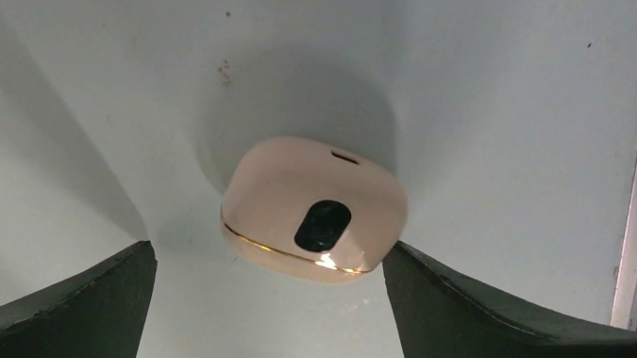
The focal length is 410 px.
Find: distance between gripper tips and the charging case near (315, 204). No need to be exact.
4 centimetres
